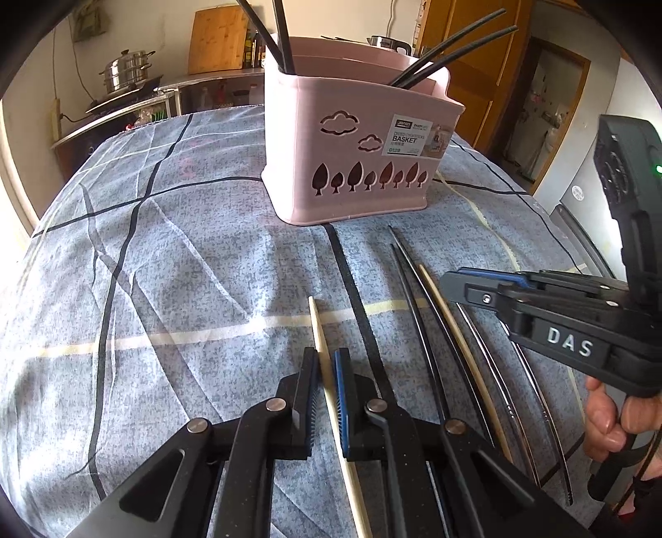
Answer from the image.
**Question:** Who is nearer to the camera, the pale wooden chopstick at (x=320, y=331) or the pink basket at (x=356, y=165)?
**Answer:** The pale wooden chopstick.

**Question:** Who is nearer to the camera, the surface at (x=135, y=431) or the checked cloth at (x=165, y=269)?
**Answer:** The surface at (x=135, y=431).

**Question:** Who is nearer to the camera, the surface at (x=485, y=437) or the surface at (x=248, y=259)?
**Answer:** The surface at (x=485, y=437).

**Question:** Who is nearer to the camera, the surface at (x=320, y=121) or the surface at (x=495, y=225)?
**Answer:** The surface at (x=320, y=121).

